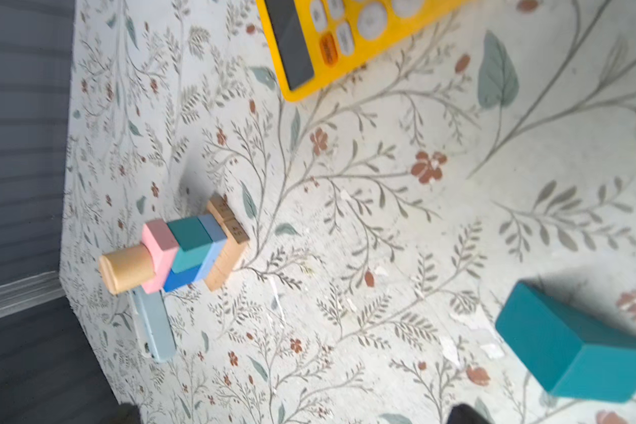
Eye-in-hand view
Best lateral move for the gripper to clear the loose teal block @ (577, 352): left.
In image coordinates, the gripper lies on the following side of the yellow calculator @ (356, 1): left.
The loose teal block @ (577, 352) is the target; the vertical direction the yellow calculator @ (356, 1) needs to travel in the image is down.
